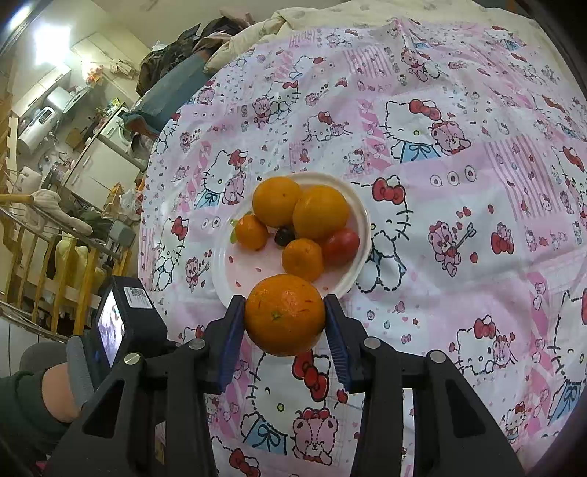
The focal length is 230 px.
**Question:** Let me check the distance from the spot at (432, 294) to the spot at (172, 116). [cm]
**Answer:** It's about 62.8 centimeters.

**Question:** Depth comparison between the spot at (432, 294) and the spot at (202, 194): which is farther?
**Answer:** The more distant is the spot at (202, 194).

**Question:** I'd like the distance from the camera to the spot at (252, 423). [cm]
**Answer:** 18.4 centimeters or so.

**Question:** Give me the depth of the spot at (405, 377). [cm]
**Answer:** It's 6.1 centimeters away.

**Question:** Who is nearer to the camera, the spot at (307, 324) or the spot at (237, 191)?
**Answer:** Pretty sure it's the spot at (307, 324).

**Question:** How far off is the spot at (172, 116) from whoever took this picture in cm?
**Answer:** 45.5 centimeters or so.

